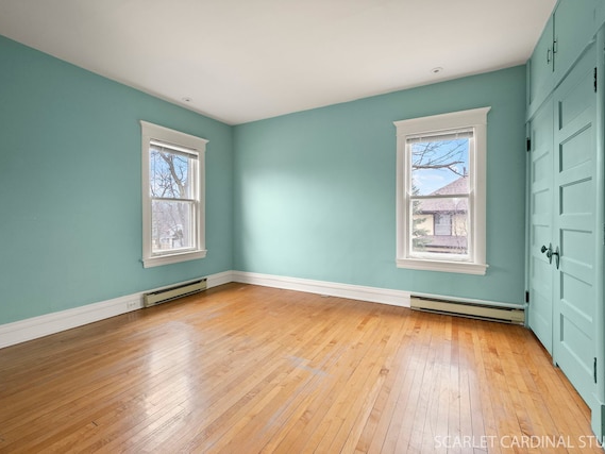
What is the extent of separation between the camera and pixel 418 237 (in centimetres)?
362

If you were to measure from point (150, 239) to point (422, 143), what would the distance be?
3.89 metres

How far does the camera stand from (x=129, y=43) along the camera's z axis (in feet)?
8.89

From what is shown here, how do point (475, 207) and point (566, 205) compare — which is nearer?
point (566, 205)

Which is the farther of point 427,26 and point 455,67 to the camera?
point 455,67

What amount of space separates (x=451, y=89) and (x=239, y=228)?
3.89 metres

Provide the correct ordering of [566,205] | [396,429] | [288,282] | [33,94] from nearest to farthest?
[396,429] → [566,205] → [33,94] → [288,282]

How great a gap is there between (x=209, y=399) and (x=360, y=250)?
2700 millimetres

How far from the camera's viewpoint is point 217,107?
435 centimetres

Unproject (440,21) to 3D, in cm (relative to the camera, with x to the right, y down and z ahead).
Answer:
(119, -177, 233)

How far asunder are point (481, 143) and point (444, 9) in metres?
1.57

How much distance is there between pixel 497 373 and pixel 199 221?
4218 mm

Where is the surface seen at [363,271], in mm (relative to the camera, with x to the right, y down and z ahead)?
(883, 645, 3963)

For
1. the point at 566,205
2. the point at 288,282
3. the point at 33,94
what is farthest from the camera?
the point at 288,282

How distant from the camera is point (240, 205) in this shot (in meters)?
5.13

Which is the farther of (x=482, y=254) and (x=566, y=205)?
(x=482, y=254)

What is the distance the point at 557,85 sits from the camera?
2.08m

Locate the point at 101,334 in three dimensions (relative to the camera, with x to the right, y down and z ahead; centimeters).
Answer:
(-208, 111, 295)

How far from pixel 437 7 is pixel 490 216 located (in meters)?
2.21

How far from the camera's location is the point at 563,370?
203 cm

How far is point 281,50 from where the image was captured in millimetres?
2807

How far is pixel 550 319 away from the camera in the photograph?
7.51ft

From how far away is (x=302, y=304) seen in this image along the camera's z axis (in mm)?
3829
